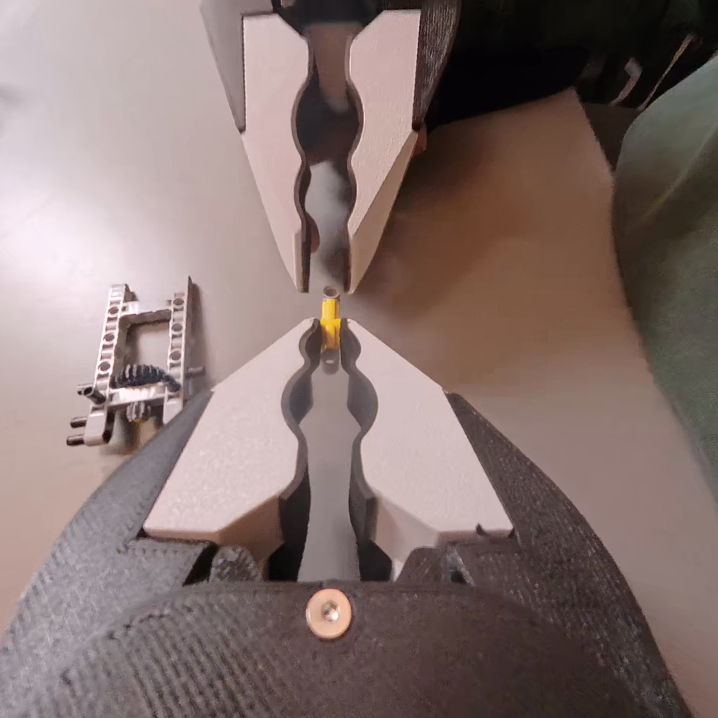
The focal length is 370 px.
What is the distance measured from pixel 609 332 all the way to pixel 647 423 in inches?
1.89

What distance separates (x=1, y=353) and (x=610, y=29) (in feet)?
1.359

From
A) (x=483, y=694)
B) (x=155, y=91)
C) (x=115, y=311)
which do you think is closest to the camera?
(x=483, y=694)

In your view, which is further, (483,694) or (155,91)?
(155,91)

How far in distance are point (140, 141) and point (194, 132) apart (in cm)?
3.6

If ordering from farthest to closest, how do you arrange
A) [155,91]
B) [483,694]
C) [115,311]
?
[155,91], [115,311], [483,694]

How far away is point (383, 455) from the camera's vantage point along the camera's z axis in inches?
3.11

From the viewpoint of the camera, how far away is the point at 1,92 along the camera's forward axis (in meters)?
0.247

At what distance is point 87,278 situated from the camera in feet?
0.637

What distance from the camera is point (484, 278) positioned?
0.213 m

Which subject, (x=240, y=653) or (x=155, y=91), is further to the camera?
(x=155, y=91)

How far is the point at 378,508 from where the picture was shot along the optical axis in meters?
0.070

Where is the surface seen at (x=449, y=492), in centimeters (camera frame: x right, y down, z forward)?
(1.7, 2.5, 7.3)

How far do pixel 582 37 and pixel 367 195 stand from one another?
24.0cm

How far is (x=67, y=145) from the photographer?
0.760 ft

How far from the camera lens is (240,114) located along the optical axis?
5.54 inches

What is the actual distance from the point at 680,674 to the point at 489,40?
33.6 centimetres

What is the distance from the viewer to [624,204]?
0.753 feet

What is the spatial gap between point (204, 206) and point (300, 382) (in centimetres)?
17.4

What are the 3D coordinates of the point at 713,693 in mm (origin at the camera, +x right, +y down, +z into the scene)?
(126, 120, 145)

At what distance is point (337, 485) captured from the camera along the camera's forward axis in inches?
6.42

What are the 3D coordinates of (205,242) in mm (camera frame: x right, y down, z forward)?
(-90, -67, 209)
